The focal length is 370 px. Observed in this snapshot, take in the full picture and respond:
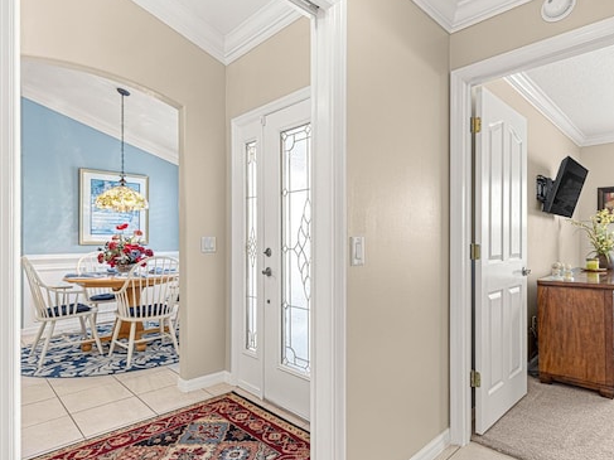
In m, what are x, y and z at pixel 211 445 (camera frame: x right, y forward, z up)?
(-0.56, 2.25, -1.28)

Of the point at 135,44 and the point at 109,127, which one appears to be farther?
the point at 109,127

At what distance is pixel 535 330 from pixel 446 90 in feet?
8.48

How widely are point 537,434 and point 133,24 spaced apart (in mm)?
3908

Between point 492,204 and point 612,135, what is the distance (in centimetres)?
376

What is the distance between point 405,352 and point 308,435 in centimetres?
94

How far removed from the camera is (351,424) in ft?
5.29

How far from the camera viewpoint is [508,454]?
2028mm

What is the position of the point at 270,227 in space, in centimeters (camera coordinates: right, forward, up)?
(-27, 284, 2)

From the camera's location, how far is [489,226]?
2323 millimetres

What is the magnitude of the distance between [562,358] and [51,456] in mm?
3621

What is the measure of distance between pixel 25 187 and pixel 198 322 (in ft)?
11.8

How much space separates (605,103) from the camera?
3648mm

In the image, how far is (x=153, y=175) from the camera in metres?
6.42

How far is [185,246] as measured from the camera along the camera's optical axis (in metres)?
3.06

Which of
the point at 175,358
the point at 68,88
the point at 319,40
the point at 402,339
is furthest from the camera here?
the point at 68,88

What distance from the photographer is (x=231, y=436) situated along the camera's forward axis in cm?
234

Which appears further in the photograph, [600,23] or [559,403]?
[559,403]

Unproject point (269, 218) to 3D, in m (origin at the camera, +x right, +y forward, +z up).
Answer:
(-0.28, 2.85, 0.08)

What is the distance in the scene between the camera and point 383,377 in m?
1.78

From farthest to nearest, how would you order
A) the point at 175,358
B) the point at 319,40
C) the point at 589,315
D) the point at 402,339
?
1. the point at 175,358
2. the point at 589,315
3. the point at 402,339
4. the point at 319,40

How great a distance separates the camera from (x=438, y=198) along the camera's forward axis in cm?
213

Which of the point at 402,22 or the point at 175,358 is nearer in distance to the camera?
the point at 402,22
